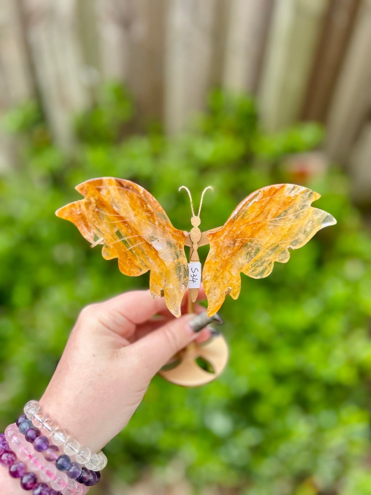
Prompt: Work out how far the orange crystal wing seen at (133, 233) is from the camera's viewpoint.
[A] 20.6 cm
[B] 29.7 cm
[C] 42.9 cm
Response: [B] 29.7 cm

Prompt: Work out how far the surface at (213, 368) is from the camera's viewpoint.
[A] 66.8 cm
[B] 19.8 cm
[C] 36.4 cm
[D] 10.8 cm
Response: [C] 36.4 cm

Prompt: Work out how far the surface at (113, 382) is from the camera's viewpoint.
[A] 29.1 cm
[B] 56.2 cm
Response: [A] 29.1 cm

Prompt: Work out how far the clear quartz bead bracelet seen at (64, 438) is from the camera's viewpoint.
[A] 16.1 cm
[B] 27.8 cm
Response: [B] 27.8 cm

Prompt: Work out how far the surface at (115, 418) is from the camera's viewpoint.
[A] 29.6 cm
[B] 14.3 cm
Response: [A] 29.6 cm

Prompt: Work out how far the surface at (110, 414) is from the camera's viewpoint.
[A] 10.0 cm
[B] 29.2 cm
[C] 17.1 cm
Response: [B] 29.2 cm

